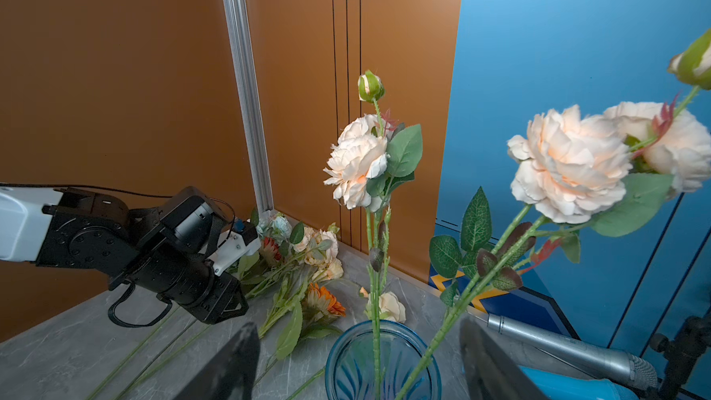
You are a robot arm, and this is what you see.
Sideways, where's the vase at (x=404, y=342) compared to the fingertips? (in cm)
4.3 cm to the right, more or less.

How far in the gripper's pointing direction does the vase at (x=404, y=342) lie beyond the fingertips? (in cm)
11.3 cm forward.

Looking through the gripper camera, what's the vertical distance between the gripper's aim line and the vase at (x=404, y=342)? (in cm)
Go 16.6 cm down.

